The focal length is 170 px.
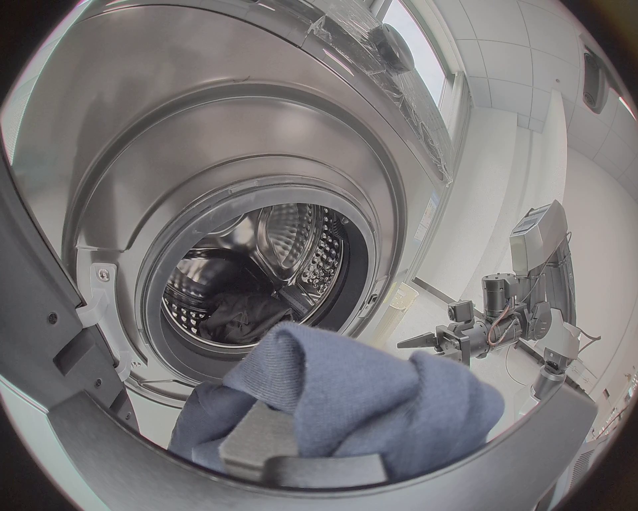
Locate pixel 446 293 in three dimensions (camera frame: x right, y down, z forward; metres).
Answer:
(1.712, 0.516, 1.953)

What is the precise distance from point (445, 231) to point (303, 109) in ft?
8.087

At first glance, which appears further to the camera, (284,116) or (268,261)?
(268,261)

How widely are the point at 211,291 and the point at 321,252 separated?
35.0cm

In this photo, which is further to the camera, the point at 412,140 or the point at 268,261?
the point at 268,261

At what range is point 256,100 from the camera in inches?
3.43

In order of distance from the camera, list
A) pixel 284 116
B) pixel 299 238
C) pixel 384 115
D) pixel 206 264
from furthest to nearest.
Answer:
pixel 299 238, pixel 206 264, pixel 384 115, pixel 284 116

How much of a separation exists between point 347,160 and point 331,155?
0.068ft

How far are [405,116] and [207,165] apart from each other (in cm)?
20.7

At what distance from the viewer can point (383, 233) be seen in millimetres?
251

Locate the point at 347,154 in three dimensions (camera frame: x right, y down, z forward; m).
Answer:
(0.028, -0.097, 0.152)

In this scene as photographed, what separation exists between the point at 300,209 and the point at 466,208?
7.467 feet

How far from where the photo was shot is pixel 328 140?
13.4 cm

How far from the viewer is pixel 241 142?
10.0 cm

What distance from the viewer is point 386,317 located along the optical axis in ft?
2.020

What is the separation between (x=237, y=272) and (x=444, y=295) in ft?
8.148

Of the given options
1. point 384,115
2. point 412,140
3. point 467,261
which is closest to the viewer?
point 384,115

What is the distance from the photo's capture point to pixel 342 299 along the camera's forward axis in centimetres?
32.5

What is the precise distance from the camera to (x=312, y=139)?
12.6cm

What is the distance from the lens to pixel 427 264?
2.120m

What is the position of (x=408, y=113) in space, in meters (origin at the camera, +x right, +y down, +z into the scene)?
(0.103, -0.163, 0.149)

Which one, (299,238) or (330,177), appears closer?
(330,177)

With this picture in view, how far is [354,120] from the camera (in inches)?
5.13
